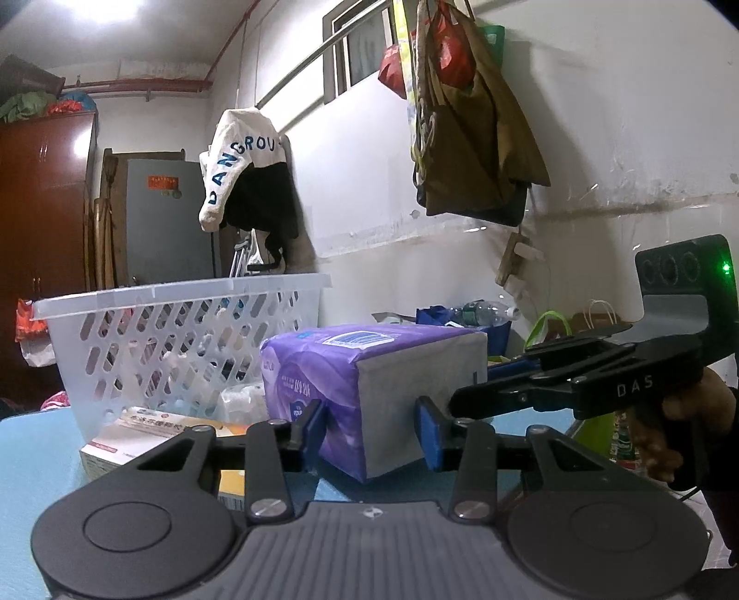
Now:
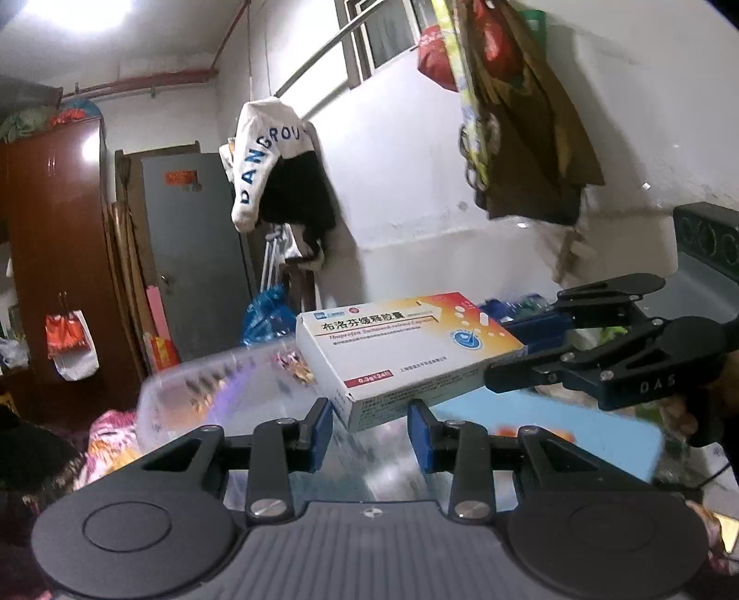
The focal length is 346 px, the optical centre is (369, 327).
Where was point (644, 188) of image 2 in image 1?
[593, 189]
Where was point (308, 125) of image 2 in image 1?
[284, 138]
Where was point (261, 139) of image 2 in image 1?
[235, 145]
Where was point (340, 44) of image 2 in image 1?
[320, 60]
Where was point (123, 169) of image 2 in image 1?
[109, 167]
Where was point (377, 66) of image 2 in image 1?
[353, 84]
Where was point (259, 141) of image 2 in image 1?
[233, 146]
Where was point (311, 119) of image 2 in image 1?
[287, 132]
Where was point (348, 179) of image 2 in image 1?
[313, 190]
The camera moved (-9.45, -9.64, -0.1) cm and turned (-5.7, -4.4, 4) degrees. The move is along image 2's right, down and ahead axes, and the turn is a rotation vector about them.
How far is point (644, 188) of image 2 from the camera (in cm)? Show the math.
Match in image 1: (593, 189)
Lens distortion: too large to triangulate
Estimated depth ≈ 54.9 cm
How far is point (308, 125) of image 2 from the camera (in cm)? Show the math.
Match in image 1: (284, 138)
Lens distortion: too large to triangulate
Estimated depth ≈ 147.4 cm
